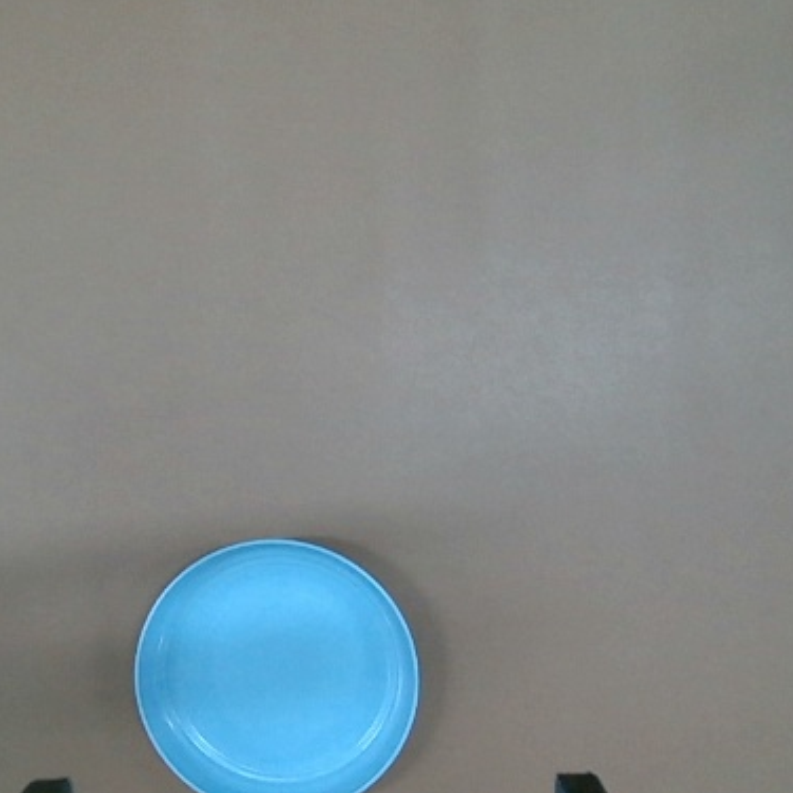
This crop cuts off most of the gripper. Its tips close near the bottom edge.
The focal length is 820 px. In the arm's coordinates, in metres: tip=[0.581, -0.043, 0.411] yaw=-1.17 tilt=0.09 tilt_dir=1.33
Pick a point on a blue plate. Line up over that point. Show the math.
Blue plate: pixel (275, 650)
Where the gripper would land: (395, 539)
Gap right in the picture: about -0.086 m
Gap up in the picture: about -0.079 m
Picture right, in the arm's axes = (cos(yaw), sin(yaw)) = (cos(-1.17), sin(-1.17)) = (0.390, -0.921)
Picture up, in the arm's axes = (-sin(yaw), cos(yaw)) = (0.921, 0.390)
Move = gap right * picture right + gap up * picture up = -0.086 * (0.390, -0.921) + (-0.079) * (0.921, 0.390) = (-0.106, 0.048) m
New position = tip + move = (0.581, -0.043) + (-0.106, 0.048) = (0.475, 0.005) m
Distance to move = sqrt((-0.106)^2 + 0.048^2) = 0.116 m
Lined up before moving (within 0.02 m)? 0.116 >= 0.02, so no
